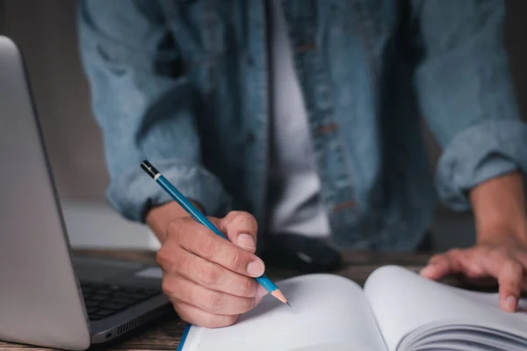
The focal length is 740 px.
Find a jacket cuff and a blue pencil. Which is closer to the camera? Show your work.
Jacket cuff: at (152, 194), depth ≈ 66.3 cm
Blue pencil: at (204, 222), depth ≈ 54.5 cm
Depths: 54.5 < 66.3
Closer: blue pencil
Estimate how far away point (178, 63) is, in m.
0.895
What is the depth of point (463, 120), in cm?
80.2
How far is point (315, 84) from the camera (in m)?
0.897
